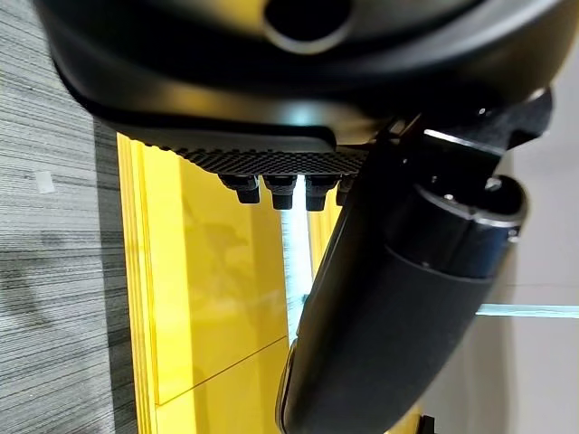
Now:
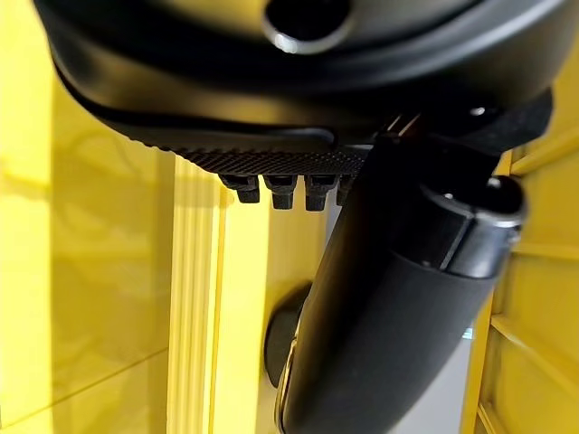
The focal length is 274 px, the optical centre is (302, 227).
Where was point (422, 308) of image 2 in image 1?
on the gripper
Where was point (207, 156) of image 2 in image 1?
on the gripper
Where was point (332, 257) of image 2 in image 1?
on the gripper
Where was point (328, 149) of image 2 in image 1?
on the gripper
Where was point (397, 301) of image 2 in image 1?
on the gripper
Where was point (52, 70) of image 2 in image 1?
hidden
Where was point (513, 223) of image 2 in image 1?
on the gripper
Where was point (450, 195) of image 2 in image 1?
on the gripper
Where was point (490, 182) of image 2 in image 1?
on the gripper
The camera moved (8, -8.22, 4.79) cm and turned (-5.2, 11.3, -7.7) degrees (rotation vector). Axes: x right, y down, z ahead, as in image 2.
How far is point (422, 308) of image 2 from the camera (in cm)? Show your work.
Same point in image 1: it moves with the camera, so can't triangulate
Depth by eye ≈ 6.1 cm
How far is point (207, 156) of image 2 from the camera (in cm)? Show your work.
Same point in image 1: it moves with the camera, so can't triangulate
Depth by eye ≈ 8.7 cm
